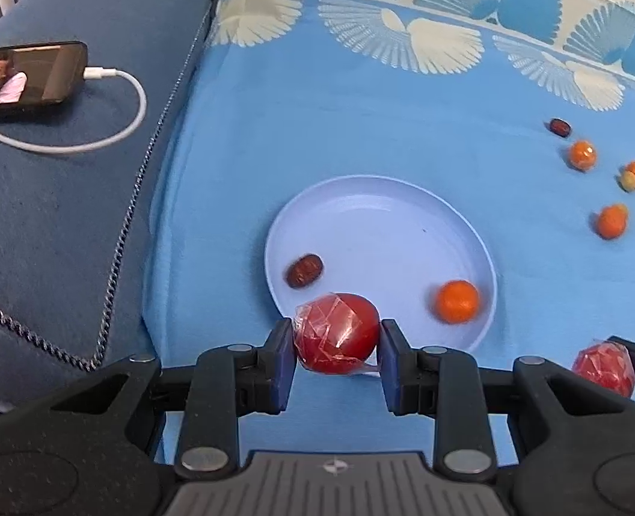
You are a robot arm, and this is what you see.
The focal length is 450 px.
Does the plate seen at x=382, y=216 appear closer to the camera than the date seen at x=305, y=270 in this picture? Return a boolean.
false
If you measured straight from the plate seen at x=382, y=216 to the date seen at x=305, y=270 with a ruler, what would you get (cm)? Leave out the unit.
10.5
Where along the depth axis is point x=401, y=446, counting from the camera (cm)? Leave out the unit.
31.0
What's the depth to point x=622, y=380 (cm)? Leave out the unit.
15.0
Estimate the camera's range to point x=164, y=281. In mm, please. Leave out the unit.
339
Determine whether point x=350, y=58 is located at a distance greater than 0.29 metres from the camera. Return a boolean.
true
